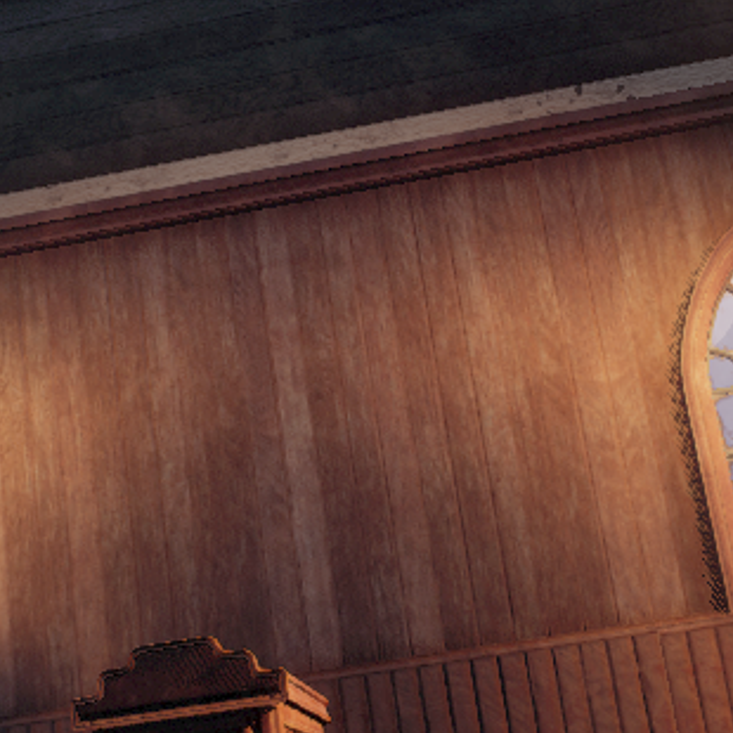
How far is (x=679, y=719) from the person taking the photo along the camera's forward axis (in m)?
3.95

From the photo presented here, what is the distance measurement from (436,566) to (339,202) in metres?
2.36

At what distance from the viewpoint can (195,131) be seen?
524 cm

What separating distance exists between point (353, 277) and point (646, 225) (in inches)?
72.3

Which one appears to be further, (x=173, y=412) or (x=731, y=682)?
(x=173, y=412)

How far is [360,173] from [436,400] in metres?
1.53

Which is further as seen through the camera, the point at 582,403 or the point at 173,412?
the point at 173,412

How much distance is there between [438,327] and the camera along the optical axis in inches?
184

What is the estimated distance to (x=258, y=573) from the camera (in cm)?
453

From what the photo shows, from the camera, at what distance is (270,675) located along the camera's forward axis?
2.33 m

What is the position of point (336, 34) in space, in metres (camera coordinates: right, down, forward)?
(-0.17, -2.19, 5.23)

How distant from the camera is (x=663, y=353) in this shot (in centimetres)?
442

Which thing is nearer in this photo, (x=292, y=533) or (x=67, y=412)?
(x=292, y=533)

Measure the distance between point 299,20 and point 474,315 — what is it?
93.8 inches

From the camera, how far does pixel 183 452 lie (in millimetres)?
4755

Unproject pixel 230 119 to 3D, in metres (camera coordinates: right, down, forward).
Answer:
(-0.88, -1.62, 5.22)

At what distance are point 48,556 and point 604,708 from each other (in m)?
3.43

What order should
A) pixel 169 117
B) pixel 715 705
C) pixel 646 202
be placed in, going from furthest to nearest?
pixel 169 117 → pixel 646 202 → pixel 715 705

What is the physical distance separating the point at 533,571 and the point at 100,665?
2.65 m

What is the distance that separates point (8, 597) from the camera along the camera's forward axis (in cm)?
474

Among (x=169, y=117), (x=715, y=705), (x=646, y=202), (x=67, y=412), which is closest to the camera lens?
(x=715, y=705)

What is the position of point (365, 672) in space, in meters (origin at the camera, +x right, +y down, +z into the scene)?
(0.00, 1.78, 4.27)

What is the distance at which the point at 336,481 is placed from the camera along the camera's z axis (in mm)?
4567
